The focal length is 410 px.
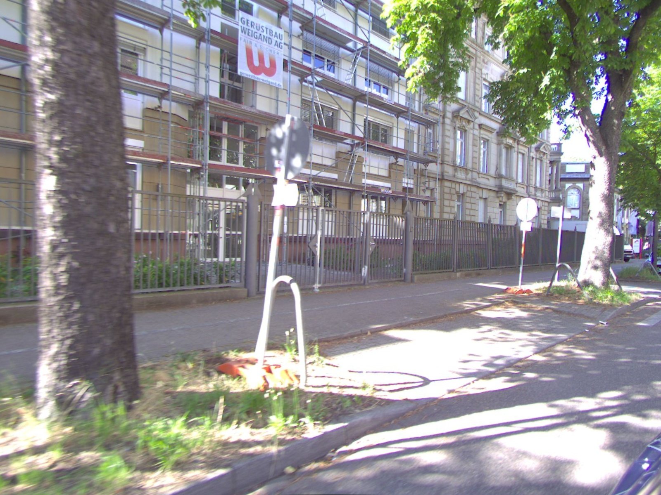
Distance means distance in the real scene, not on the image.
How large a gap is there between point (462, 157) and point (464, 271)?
13574 mm

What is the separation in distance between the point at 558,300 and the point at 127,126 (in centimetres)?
983

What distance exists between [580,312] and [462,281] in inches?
161

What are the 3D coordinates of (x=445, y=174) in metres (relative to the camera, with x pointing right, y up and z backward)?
(6.60, 4.02, -23.47)

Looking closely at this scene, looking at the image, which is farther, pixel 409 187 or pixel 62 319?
pixel 409 187

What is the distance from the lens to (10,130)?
1035 cm

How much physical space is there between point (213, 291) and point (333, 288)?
333 cm

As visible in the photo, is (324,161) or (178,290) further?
(324,161)

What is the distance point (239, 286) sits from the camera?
956cm

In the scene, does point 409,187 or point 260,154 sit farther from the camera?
point 409,187

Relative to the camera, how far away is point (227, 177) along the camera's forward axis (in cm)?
1916

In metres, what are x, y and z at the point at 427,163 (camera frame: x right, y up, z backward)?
(5.25, 4.37, -22.00)

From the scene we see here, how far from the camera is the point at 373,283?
36.9 feet

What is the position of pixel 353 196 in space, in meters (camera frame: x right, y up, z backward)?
(1.05, 2.16, -18.26)

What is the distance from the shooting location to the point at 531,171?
3208cm

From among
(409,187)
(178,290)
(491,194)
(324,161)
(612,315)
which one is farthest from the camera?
(491,194)

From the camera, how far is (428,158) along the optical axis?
21187 millimetres

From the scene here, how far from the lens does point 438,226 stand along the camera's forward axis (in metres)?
13.3

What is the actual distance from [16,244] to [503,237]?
52.9 feet

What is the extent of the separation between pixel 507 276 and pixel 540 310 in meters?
6.22

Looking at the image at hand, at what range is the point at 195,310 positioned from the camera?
23.0ft

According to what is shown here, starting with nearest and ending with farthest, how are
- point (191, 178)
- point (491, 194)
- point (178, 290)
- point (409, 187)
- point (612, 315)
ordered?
point (178, 290) < point (612, 315) < point (191, 178) < point (409, 187) < point (491, 194)

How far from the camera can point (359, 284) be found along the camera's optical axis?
36.1ft
